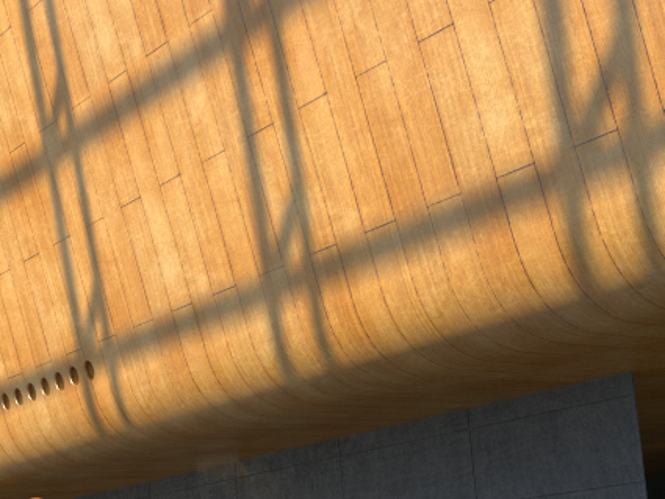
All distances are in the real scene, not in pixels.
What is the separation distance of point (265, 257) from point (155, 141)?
54.0 inches

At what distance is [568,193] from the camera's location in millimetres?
6979

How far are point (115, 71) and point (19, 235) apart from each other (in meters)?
2.19

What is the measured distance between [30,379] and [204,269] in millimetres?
3008

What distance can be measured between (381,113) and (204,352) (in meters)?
2.62

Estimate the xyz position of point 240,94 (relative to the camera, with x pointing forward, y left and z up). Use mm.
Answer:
(8958, 589, 986)

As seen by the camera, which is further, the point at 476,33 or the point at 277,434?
the point at 277,434

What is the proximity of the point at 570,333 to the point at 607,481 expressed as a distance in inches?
75.5

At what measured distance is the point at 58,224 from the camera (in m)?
11.0

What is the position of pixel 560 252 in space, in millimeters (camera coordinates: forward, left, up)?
(7091, -1178, -17)

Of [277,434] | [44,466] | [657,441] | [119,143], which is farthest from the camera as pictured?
[657,441]

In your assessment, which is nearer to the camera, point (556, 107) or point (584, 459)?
point (556, 107)

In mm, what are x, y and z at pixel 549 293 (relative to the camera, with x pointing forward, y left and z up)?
(7265, -1151, -232)

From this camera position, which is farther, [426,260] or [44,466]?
[44,466]

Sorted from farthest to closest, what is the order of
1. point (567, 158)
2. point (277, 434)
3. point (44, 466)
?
point (44, 466) > point (277, 434) > point (567, 158)

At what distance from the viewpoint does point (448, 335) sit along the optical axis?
7972 mm

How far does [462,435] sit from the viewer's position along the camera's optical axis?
33.6 feet

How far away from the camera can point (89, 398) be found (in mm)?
11125

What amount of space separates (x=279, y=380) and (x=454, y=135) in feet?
8.24

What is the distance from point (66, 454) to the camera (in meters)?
11.9

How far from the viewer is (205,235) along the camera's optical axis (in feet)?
31.2

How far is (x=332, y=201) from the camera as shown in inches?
331

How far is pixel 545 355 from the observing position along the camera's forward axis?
813 centimetres
